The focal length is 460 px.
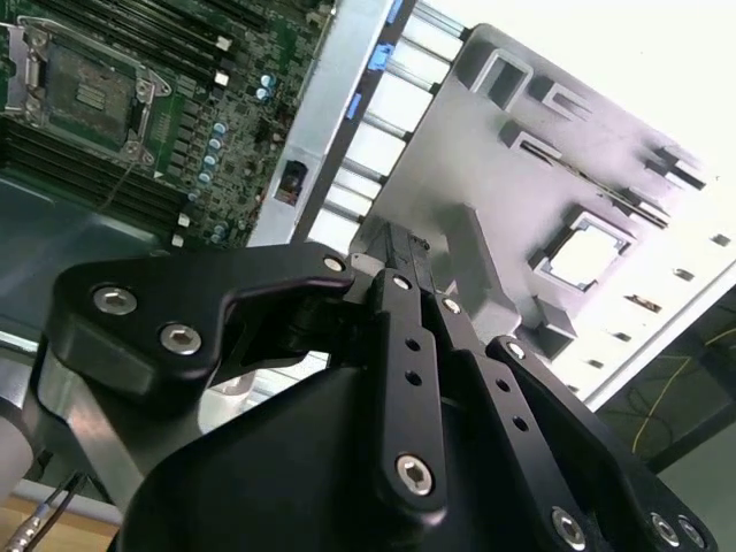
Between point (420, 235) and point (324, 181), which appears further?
point (420, 235)

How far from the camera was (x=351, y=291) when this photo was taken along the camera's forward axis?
0.383 ft

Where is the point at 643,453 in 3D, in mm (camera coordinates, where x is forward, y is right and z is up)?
(1757, 1081, -706)

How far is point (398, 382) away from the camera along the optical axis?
8.1 centimetres

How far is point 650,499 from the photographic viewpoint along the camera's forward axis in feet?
0.272

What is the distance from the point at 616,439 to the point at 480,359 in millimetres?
34

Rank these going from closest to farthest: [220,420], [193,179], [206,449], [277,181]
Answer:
[206,449] < [277,181] < [220,420] < [193,179]

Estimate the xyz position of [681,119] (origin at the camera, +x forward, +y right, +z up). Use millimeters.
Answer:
(332, 233, 113)

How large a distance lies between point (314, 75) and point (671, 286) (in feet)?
1.286

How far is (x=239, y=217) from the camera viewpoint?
37.0 centimetres

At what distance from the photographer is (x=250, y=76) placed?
0.312 m

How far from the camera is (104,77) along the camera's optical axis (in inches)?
12.29

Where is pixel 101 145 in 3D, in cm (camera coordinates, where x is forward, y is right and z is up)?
(33.8, -19.8, 9.5)

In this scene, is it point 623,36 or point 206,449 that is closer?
point 206,449

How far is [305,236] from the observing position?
37.8 cm

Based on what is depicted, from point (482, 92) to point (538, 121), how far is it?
0.159ft

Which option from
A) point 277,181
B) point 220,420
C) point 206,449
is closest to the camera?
point 206,449

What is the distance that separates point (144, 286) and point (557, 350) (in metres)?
0.388

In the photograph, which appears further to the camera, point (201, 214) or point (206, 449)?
point (201, 214)

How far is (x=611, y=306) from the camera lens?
0.425m

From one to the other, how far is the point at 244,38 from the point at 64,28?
119 mm

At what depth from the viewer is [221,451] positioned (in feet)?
0.204

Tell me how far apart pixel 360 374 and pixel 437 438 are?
0.023 m
